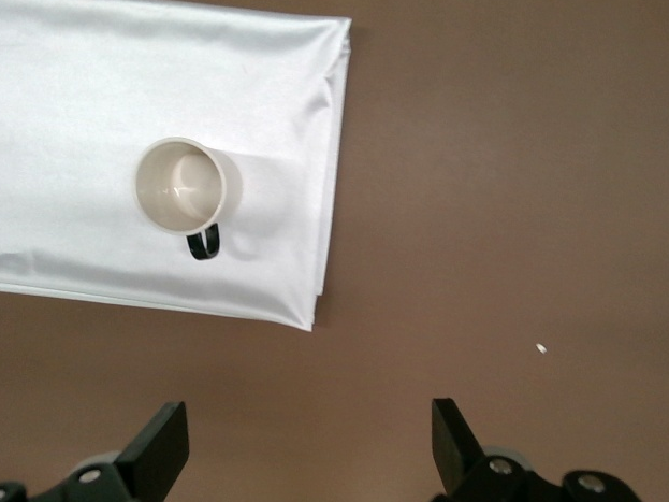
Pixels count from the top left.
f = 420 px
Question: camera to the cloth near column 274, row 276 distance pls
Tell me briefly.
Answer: About 494 mm.

